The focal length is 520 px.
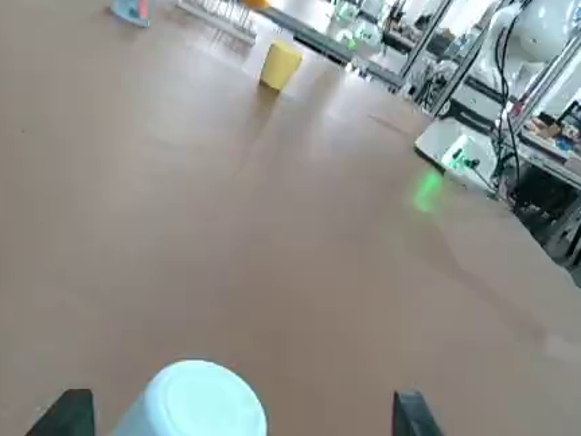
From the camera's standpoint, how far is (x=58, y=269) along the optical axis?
0.368 meters

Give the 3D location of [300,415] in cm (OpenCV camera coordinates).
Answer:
(0.7, 14.0, 36.6)

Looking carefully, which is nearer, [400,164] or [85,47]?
[85,47]

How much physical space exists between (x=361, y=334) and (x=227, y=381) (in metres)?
0.266

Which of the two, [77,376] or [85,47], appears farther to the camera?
[85,47]

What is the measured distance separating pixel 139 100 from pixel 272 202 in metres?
0.240

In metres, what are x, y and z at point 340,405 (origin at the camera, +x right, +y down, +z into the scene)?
(0.038, 0.143, 0.395)

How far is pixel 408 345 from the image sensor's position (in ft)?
1.689

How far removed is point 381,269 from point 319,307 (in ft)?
0.518

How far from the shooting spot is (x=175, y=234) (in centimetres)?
47.6

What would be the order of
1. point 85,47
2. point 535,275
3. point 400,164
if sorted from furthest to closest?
point 400,164, point 535,275, point 85,47

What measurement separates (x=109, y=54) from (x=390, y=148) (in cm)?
62.5

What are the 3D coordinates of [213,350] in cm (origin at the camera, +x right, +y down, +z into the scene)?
(-5.6, 9.7, 37.7)

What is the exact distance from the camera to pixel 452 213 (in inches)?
38.59

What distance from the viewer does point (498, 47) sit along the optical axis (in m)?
1.163

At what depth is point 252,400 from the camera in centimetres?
24.0

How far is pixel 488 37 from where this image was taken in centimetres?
119.3

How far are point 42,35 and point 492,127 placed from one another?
958 millimetres

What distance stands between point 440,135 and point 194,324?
1014 millimetres

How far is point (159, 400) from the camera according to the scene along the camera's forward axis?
0.710 ft

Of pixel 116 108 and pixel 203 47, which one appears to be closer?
pixel 116 108

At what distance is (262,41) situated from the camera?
1509mm

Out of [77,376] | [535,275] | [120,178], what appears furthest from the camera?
[535,275]
